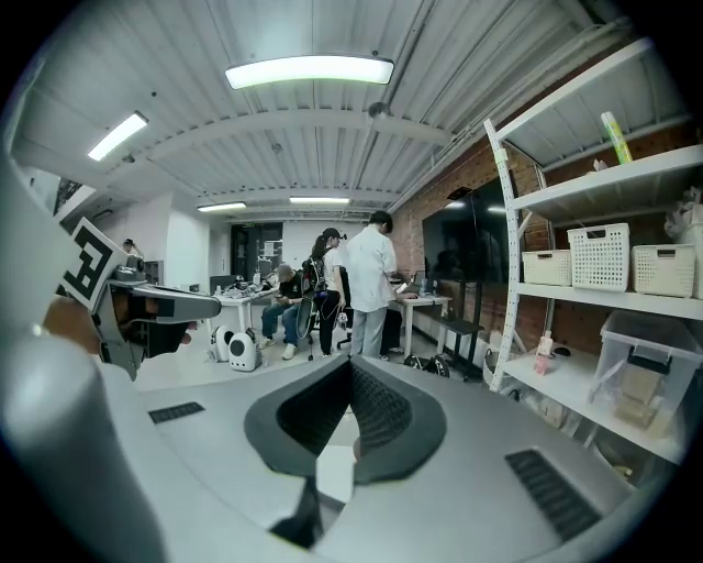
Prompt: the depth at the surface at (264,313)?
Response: About 215.3 cm from the camera.

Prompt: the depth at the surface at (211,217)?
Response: About 379.6 cm from the camera.

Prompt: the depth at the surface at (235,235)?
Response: About 447.3 cm from the camera.

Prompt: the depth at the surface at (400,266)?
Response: About 363.7 cm from the camera.

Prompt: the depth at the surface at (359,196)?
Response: About 361.8 cm from the camera.

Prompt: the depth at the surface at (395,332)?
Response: About 210.8 cm from the camera.

